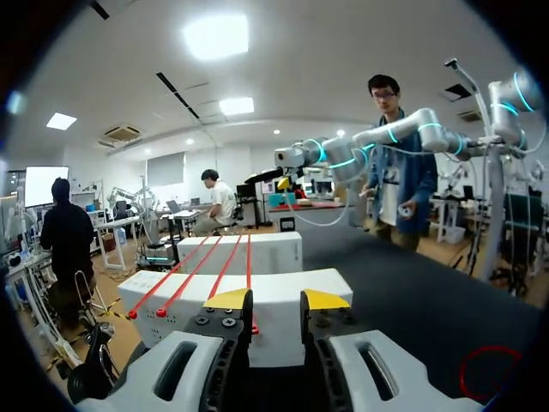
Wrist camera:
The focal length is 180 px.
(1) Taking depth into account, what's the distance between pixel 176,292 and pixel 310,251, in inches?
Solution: 20.2 in
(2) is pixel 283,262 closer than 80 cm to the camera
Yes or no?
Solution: Yes.
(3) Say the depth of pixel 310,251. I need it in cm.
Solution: The depth is 61.6 cm.
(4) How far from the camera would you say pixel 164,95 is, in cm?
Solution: Around 194.5 cm.
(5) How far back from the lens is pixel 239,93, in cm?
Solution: That's 245.8 cm.
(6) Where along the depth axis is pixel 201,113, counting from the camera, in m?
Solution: Roughly 2.971 m.
